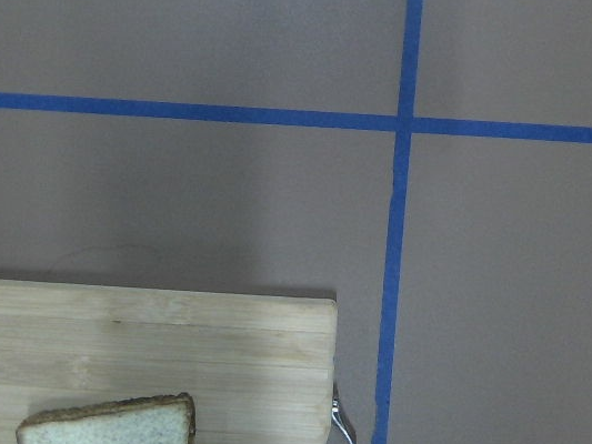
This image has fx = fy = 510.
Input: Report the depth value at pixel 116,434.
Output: 316 millimetres
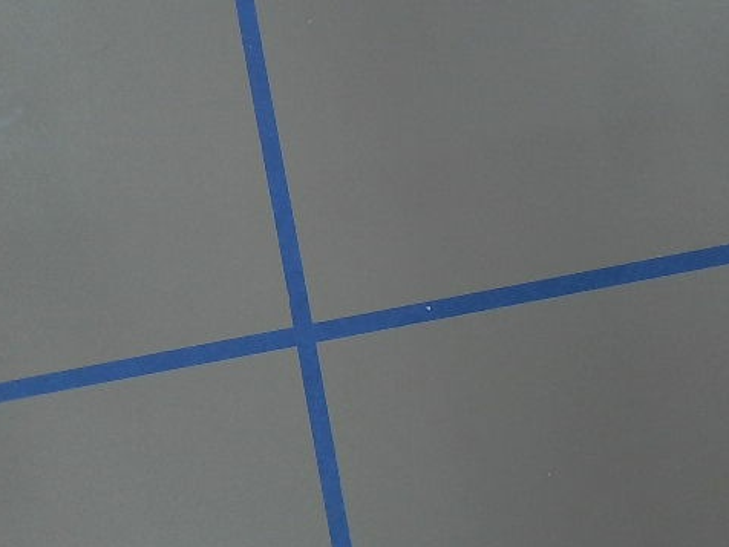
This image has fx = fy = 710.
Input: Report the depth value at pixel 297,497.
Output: 368 millimetres
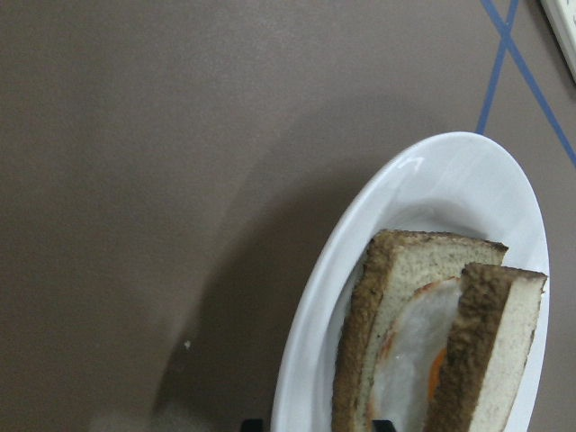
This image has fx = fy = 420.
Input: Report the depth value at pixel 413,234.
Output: 178 millimetres
